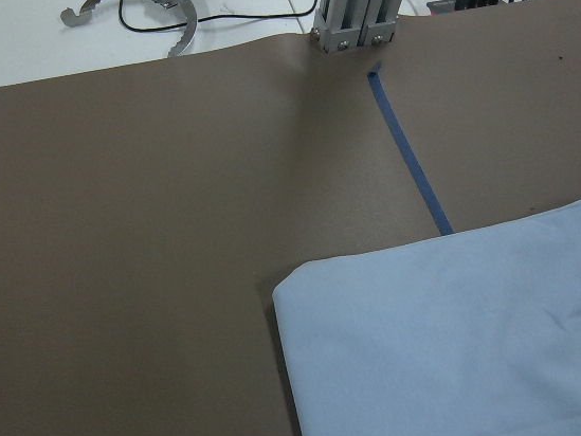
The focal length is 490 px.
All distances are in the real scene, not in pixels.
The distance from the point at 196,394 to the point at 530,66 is 402 mm.
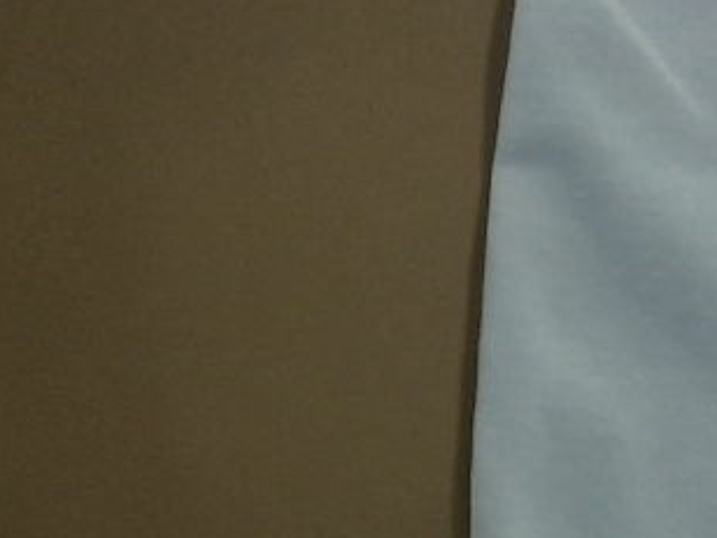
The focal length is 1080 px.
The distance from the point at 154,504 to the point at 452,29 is 83 mm.
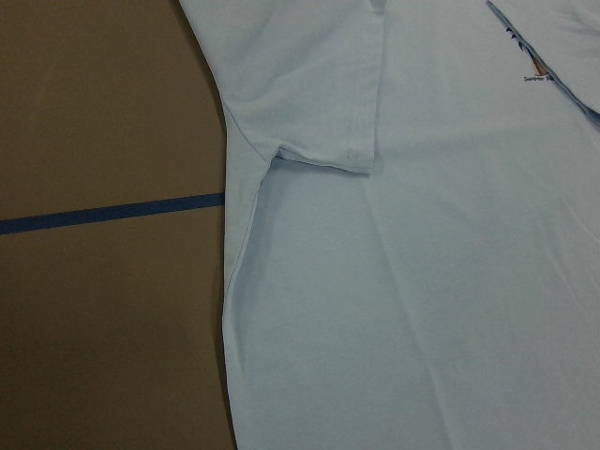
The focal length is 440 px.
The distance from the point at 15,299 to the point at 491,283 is 336 mm.
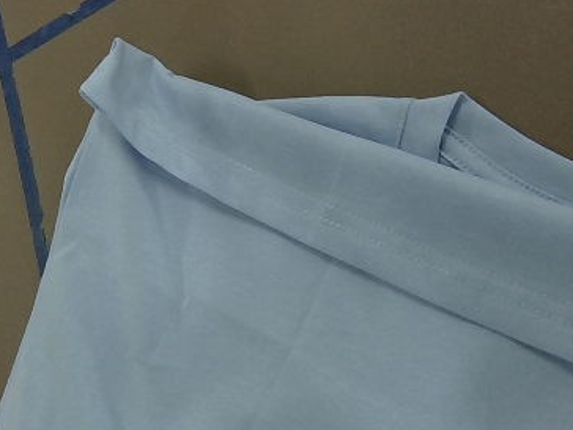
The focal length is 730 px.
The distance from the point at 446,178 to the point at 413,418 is 95 mm.
